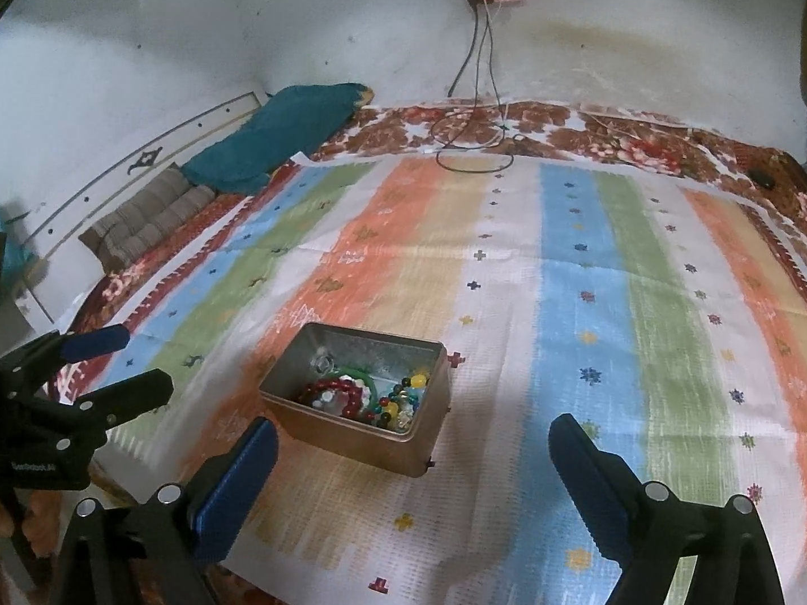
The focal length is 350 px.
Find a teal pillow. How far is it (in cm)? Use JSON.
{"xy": [299, 117], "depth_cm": 88.4}
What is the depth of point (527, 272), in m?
0.419
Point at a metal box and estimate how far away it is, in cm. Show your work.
Position in the image: (386, 357)
Opposite edges: (336, 453), (374, 332)
Apparent span = sqrt((374 - 336)**2 + (453 - 332)**2) = 127 px
Real span ~ 11.0 cm
Distance = focal length * real span / apparent span = 350 * 11.0 / 127 = 30.3 cm
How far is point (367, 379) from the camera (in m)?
0.342
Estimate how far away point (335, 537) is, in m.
0.224
